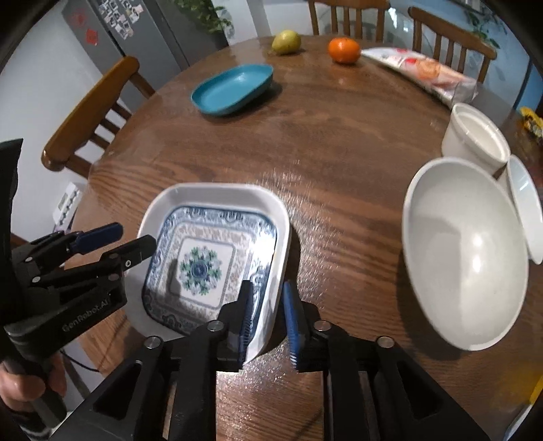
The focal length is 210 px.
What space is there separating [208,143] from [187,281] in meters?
0.175

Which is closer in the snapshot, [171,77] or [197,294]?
[197,294]

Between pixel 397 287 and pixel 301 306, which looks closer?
pixel 301 306

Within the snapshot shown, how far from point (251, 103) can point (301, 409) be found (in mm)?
362

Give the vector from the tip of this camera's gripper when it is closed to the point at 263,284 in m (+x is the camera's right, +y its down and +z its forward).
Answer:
(-0.006, 0.003, 0.029)

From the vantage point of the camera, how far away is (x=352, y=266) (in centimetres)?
15.7

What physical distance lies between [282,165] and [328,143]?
0.189 ft

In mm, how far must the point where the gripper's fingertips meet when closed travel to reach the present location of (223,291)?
53

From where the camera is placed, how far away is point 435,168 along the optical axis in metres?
0.114

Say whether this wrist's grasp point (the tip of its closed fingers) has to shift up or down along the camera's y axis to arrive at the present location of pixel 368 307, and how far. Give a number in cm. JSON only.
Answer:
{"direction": "down", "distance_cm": 2.2}

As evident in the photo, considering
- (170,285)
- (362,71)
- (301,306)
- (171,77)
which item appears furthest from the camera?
(171,77)

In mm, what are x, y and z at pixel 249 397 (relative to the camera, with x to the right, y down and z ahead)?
(-16, 135, 132)

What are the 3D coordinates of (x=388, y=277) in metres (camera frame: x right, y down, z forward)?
(0.096, 0.037, 0.147)

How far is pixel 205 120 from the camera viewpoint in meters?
0.271

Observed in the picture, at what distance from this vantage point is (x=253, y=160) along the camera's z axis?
218 millimetres

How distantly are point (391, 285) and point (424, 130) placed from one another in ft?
0.678

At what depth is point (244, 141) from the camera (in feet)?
0.763

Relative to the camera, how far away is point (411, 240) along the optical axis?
11.2cm

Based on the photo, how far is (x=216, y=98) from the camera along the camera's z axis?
28.0cm

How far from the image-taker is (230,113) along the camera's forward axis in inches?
10.37

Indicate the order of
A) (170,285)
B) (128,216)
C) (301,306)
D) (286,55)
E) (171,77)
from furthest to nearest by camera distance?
(171,77), (286,55), (128,216), (170,285), (301,306)

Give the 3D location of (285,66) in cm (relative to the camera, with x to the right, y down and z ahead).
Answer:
(3.0, -30.7, 29.9)

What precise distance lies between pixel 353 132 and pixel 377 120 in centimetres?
4.5

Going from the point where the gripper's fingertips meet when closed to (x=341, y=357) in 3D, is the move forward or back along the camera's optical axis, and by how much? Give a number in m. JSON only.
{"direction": "back", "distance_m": 0.070}

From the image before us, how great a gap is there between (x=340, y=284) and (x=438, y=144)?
219 millimetres

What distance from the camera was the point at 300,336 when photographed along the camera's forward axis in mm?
73
